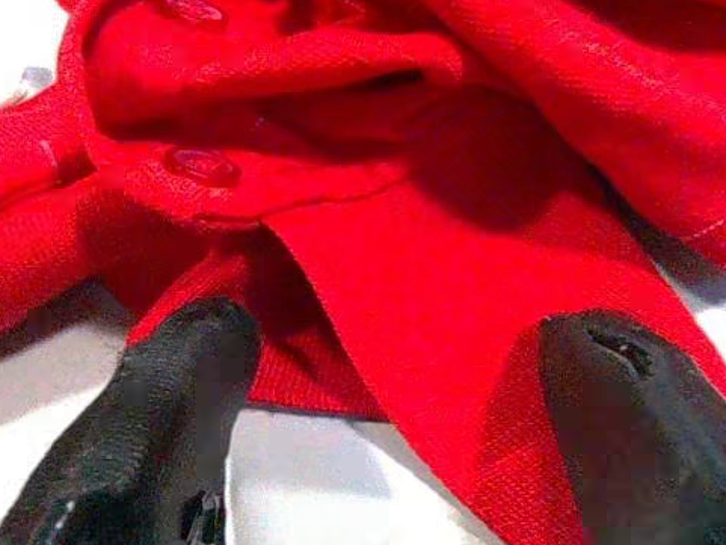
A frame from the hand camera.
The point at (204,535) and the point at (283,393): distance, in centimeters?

3.4 cm

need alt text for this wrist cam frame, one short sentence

Two black gripper fingers reach over a crumpled red buttoned garment on a white surface.

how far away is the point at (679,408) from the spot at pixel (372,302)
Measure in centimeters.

4.9 cm

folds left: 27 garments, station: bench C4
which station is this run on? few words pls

bench C4

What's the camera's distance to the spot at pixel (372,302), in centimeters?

10.3 cm

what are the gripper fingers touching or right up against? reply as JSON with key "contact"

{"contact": "red fabric"}

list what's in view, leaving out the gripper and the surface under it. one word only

Clothing

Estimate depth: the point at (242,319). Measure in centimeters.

9.9 cm

